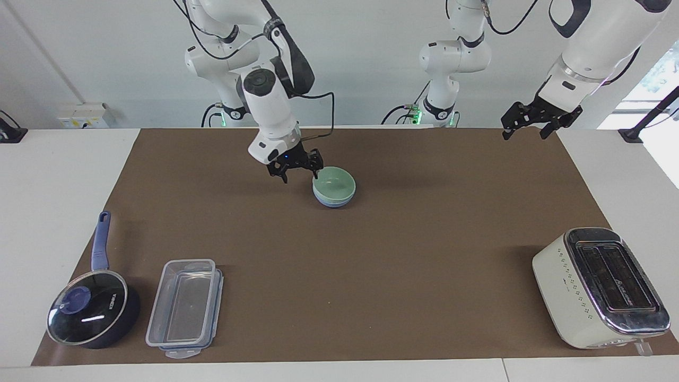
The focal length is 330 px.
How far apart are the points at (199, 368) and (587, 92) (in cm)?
98.2
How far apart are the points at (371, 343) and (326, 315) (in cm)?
13.1
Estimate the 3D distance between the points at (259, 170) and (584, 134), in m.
1.246
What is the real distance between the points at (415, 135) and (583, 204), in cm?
59.9
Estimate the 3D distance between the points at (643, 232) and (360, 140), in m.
0.948
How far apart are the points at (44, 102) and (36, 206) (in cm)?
119.5
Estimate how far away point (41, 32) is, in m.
1.518
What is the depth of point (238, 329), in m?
0.824
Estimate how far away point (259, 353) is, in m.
0.790
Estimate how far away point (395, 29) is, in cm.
158.6
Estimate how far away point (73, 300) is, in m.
0.732
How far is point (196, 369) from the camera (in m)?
0.769
